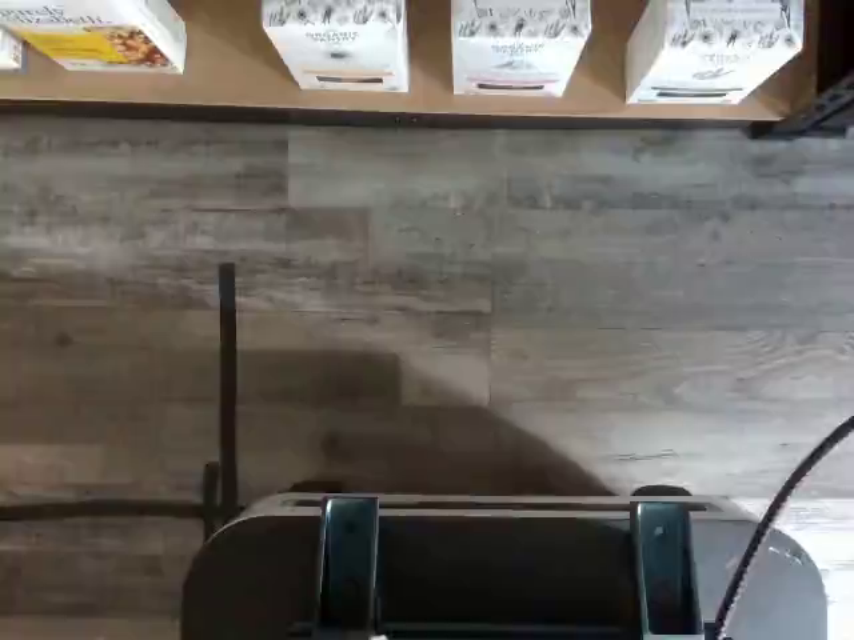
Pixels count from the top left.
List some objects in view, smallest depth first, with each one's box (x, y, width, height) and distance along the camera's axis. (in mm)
white tea box: [626, 0, 179, 104]; 710 mm
white tea box: [452, 0, 139, 96]; 727 mm
white tea box: [262, 0, 148, 92]; 756 mm
white and yellow box: [0, 0, 187, 73]; 786 mm

